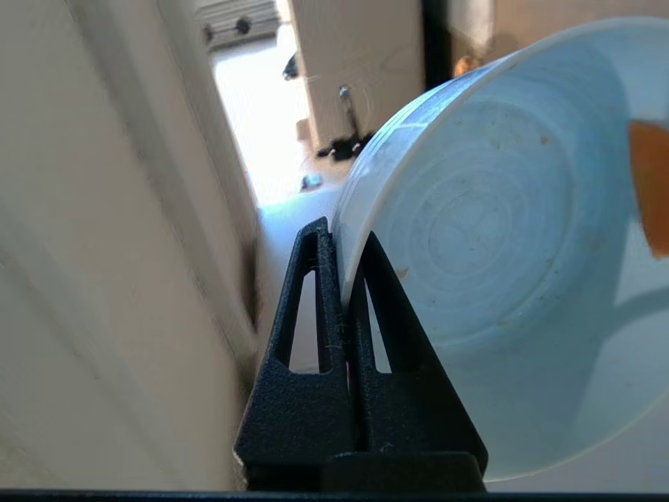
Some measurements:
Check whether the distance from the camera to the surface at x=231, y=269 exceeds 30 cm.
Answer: Yes
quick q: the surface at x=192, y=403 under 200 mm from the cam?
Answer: No
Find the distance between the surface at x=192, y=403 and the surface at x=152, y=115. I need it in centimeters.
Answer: roughly 21.8 cm
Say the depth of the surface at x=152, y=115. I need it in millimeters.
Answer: It's about 327 mm away.
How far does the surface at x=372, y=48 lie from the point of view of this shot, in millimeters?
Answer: The depth is 1830 mm.
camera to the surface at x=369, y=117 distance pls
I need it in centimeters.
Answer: The camera is 200.5 cm from the surface at x=369, y=117.
